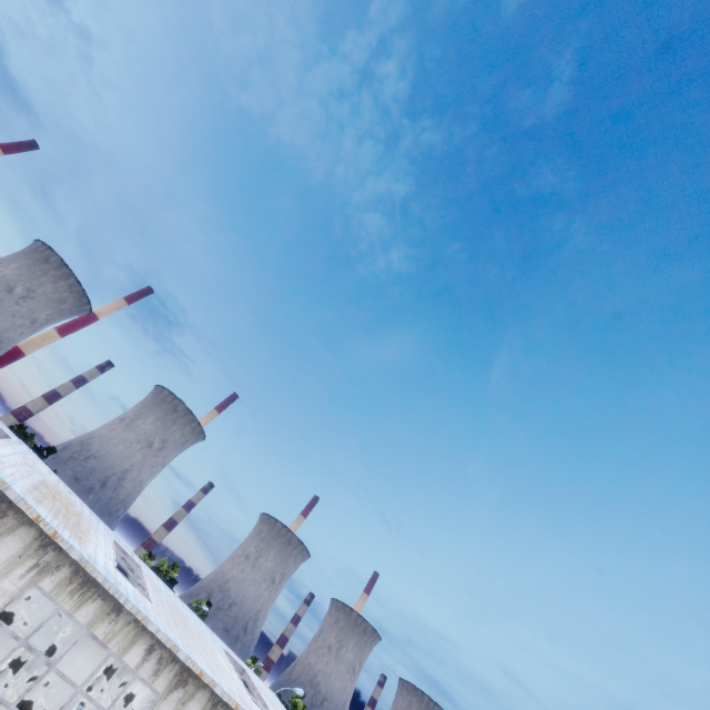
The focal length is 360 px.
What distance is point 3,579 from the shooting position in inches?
392

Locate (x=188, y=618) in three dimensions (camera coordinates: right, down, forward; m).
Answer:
(-7.90, 12.47, 16.80)

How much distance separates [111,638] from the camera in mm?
11070

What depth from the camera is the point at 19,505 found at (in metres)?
10.2

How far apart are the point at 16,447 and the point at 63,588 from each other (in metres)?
7.37

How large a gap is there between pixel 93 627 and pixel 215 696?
16.4 ft

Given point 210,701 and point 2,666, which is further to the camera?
point 2,666

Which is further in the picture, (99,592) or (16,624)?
(16,624)

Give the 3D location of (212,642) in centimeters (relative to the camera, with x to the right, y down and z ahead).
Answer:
(-687, 1387, 1711)

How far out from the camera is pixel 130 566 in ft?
54.2

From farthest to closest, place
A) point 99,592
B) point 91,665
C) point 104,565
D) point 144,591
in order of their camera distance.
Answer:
point 91,665 → point 144,591 → point 104,565 → point 99,592

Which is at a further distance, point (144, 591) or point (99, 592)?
point (144, 591)

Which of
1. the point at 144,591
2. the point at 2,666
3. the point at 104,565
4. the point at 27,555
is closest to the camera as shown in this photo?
the point at 27,555

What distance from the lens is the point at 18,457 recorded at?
13.7 meters

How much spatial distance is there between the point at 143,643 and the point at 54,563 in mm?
3894

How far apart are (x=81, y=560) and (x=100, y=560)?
1461 mm

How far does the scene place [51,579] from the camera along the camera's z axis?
415 inches

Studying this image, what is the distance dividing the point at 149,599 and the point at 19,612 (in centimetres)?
1531

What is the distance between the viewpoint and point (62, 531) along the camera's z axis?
36.1 ft

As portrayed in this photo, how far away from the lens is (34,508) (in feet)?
34.5

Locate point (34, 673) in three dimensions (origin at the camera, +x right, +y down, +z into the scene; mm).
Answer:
(-18454, 18390, 20469)

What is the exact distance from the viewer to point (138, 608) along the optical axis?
37.2 feet

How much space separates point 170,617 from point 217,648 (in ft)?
16.5
